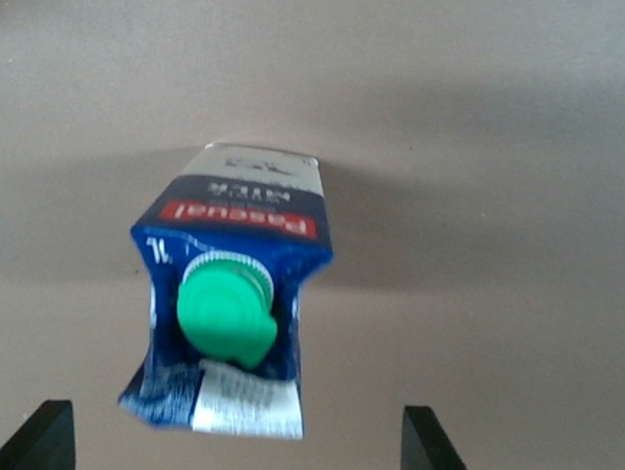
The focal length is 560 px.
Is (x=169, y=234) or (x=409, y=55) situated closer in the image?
(x=169, y=234)

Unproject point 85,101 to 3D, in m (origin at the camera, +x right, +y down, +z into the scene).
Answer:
(-0.147, -0.086, 0.350)

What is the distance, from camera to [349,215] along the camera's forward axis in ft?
1.247

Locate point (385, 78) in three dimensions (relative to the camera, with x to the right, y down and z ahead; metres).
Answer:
(0.045, -0.099, 0.355)

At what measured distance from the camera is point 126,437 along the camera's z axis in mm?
425

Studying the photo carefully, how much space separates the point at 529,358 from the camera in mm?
417

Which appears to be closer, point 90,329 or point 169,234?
point 169,234

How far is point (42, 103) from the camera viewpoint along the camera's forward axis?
1.144 feet

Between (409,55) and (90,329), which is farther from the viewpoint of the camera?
(90,329)

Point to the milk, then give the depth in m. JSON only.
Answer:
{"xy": [229, 307], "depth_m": 0.175}

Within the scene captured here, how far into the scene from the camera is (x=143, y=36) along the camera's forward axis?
340mm

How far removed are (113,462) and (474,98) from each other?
0.379 meters

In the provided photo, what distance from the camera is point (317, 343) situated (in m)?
0.407

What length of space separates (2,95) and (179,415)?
0.273m

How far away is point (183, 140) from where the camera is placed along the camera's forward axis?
0.360 meters

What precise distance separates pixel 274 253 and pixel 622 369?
13.79 inches

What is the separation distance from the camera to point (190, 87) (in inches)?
13.80

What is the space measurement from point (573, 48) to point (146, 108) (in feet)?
0.892
